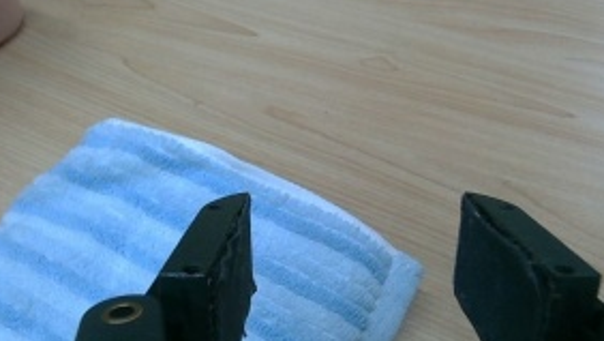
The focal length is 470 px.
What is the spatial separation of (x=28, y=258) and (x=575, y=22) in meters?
0.307

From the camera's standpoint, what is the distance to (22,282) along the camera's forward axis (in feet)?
0.505

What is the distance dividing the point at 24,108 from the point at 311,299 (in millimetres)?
183

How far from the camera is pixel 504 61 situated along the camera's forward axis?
0.255 metres

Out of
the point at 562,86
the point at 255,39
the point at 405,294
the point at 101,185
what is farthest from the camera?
the point at 255,39

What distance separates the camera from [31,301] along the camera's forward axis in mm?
149

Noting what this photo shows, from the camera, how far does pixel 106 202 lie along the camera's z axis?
0.573 feet

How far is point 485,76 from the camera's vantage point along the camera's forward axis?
248 mm

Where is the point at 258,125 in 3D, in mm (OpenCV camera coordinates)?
(-21, -21, 227)

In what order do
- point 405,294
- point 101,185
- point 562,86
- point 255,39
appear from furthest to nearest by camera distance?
point 255,39 → point 562,86 → point 101,185 → point 405,294

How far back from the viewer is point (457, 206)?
194 millimetres

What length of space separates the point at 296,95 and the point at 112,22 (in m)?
0.129

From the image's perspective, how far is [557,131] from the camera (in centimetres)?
22.1

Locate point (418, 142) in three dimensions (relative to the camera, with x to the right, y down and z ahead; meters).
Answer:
(0.055, -0.013, 0.218)

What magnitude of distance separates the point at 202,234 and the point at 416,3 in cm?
25.6

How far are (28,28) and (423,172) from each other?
243mm

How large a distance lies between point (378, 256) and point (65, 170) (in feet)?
0.409

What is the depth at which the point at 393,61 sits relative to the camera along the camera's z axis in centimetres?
25.7

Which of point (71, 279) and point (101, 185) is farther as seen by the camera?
point (101, 185)

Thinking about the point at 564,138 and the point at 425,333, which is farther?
the point at 564,138

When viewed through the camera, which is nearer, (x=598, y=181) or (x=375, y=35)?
(x=598, y=181)

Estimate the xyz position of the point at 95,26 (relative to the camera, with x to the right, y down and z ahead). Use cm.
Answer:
(-12.2, -8.4, 28.3)

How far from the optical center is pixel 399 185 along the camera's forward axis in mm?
202
